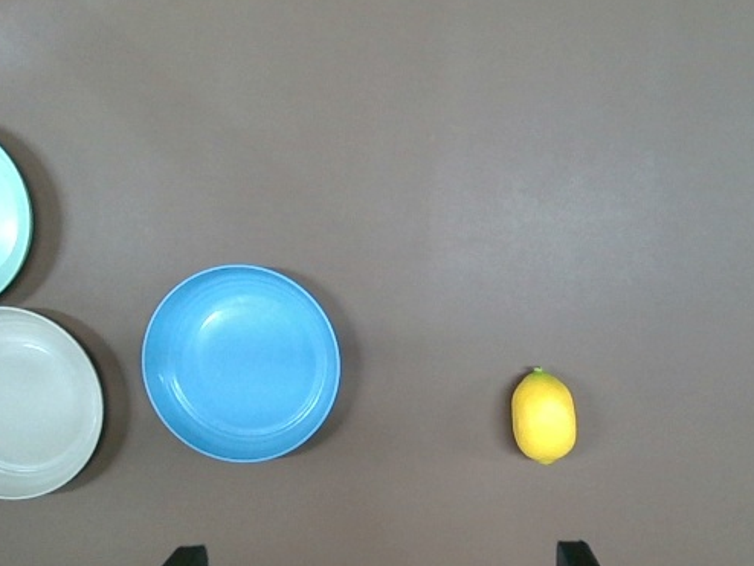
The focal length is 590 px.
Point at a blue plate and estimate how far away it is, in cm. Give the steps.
Position in the image: (240, 363)
Opposite edges: (141, 363), (339, 363)
Size in the image = 339 - 141 = 198 px
True size: about 19.5 cm
Depth = focal length * true size / size in the image = 590 * 19.5 / 198 = 58.1 cm
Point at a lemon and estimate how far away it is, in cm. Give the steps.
Position in the image: (542, 417)
Opposite edges: (544, 369), (544, 464)
Size in the image = 464 - 369 = 95 px
True size: about 8.9 cm
Depth = focal length * true size / size in the image = 590 * 8.9 / 95 = 55.3 cm
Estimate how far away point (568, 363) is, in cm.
59.7
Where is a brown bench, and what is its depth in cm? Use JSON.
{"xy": [618, 151], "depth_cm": 57.6}
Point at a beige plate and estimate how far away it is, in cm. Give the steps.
Position in the image: (11, 401)
Opposite edges: (18, 308), (18, 499)
Size in the image = 499 - 308 = 191 px
True size: about 19.7 cm
Depth = focal length * true size / size in the image = 590 * 19.7 / 191 = 60.9 cm
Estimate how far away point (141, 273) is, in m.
0.602
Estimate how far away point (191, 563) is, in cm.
13.8
